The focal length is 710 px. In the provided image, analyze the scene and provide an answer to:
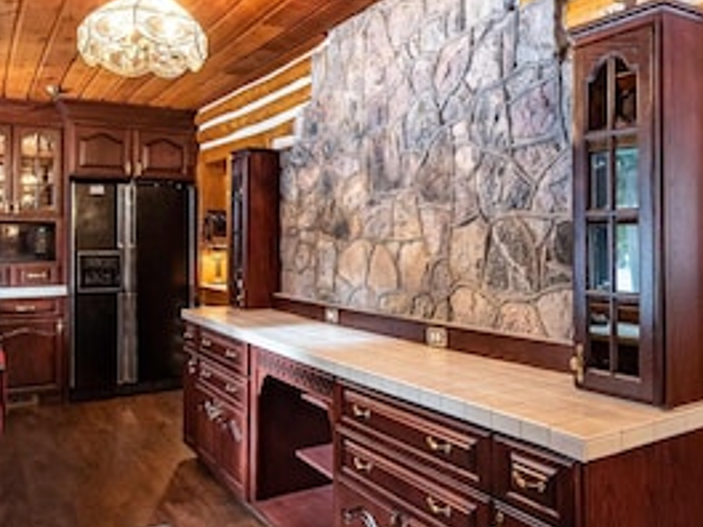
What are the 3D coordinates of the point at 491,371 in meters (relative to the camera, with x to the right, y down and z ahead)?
(0.53, 0.39, 2.56)

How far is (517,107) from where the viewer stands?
266 centimetres

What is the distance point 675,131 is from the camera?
70.3 inches

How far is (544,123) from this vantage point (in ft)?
8.28

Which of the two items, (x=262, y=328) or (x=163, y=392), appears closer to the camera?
(x=262, y=328)

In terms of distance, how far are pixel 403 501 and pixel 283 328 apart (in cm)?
175

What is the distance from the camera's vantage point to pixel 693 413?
180 centimetres

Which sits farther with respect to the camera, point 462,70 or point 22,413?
point 22,413

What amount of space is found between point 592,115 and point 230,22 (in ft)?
8.81

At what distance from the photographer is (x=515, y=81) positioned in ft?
8.78

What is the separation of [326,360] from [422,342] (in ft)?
1.74

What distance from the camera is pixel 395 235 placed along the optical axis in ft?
11.7

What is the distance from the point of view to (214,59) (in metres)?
5.07

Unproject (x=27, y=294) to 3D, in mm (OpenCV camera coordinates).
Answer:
(-2620, 228, 6817)

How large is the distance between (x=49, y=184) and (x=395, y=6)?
460cm

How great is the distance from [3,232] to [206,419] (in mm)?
3472

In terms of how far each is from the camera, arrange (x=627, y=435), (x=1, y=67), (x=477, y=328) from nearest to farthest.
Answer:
1. (x=627, y=435)
2. (x=477, y=328)
3. (x=1, y=67)

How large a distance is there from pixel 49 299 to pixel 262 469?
3.71 m

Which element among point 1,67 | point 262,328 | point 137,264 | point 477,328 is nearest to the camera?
point 477,328

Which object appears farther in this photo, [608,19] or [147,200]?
[147,200]

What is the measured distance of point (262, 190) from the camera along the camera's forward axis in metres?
5.01

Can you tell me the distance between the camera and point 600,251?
208 cm

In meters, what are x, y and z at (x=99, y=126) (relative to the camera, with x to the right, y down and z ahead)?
(-2.12, -1.25, 6.89)
